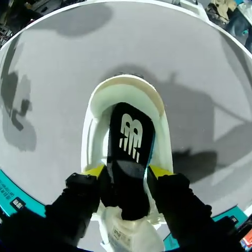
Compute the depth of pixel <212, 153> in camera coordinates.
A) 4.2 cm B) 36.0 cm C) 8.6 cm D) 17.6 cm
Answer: D
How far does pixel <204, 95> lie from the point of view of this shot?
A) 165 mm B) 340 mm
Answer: A
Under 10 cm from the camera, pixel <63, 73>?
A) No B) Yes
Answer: A
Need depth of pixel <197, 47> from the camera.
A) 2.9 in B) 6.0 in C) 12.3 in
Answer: B
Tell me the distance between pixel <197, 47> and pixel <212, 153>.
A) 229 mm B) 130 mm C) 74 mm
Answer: A
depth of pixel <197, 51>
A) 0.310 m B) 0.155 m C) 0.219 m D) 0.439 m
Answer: B
